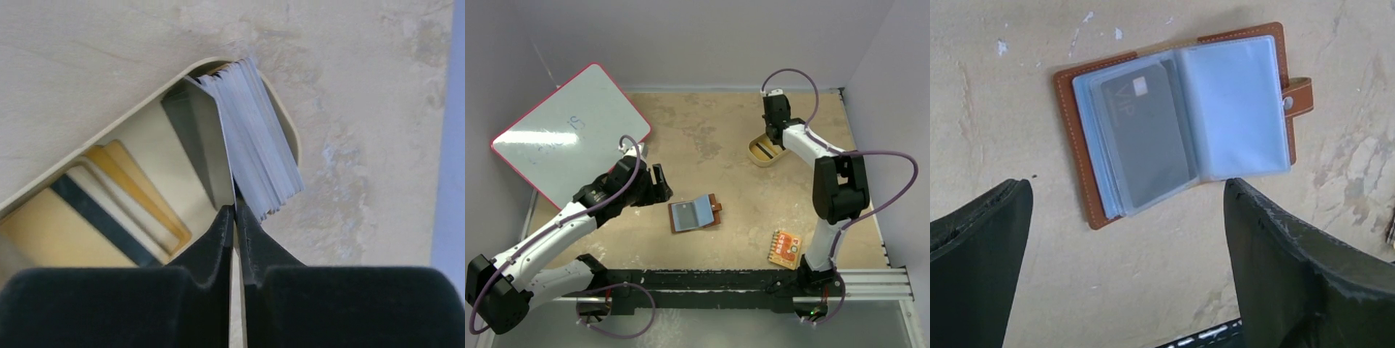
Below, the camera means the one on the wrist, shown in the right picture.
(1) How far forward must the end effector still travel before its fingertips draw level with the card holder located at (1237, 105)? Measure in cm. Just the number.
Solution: 12.1
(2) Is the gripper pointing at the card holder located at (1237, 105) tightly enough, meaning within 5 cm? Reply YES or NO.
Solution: NO.
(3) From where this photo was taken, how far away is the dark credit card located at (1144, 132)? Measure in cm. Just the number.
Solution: 28.2
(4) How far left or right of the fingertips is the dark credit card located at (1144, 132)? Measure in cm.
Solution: right by 0.5
